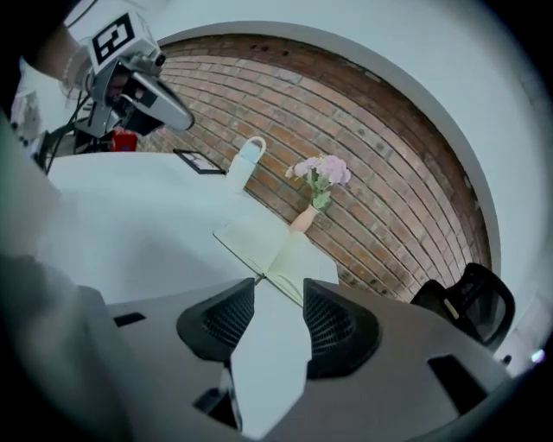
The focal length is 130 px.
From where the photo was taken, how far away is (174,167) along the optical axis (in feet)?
1.189

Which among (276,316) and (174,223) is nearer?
(276,316)

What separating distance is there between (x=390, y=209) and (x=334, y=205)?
0.735 feet

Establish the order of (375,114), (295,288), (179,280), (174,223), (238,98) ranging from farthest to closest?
(238,98) > (375,114) > (295,288) > (174,223) > (179,280)

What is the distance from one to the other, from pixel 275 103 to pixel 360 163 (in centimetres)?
40.0

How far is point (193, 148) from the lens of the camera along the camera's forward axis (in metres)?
0.575

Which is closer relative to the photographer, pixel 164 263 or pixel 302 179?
pixel 164 263

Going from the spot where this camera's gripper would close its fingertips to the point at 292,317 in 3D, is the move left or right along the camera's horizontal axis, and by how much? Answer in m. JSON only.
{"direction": "right", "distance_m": 0.036}

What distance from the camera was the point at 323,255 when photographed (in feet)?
1.640

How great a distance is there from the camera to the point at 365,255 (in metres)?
0.478

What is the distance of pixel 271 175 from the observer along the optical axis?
0.504 meters

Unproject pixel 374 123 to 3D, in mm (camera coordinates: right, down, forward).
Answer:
(347, -336, 340)

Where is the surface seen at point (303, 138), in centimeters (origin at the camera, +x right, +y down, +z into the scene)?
(9.8, -28.8, 43.2)

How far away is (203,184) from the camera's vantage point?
394mm

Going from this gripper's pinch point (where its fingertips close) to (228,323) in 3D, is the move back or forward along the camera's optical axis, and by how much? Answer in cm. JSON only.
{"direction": "back", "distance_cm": 3.6}

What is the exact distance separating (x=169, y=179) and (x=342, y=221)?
598 mm

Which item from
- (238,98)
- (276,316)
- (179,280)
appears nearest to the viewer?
(179,280)

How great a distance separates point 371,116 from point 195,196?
0.637 m

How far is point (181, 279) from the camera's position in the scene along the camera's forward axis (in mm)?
157

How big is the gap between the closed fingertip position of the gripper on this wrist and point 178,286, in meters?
0.146

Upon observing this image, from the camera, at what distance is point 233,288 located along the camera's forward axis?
0.086 metres

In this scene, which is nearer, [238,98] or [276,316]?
[276,316]

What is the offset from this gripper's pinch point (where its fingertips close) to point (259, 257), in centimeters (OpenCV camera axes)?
(-3.3, 4.0, 18.3)

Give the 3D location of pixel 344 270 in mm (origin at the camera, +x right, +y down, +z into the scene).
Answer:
(299, 238, 521)

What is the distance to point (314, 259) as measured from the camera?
429mm

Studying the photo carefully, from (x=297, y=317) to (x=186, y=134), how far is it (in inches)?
36.27

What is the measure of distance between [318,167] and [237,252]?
0.305 meters
